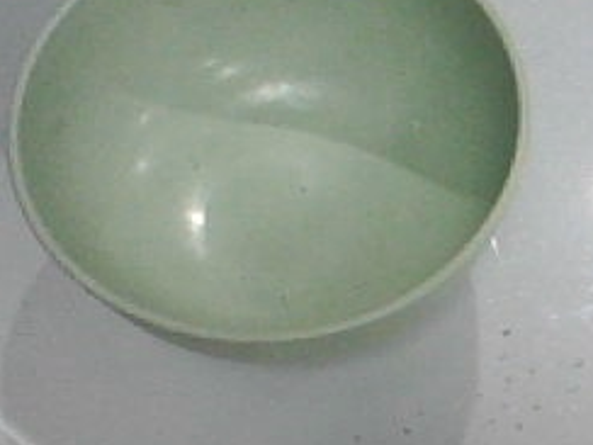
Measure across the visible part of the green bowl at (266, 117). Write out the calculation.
True span ~ 12.9 cm
Opposite edges: (13, 130), (518, 130)
Span in pixels = 518 - 13 = 505 px
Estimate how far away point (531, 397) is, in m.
0.35
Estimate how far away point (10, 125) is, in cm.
30.2
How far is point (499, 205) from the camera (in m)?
0.29
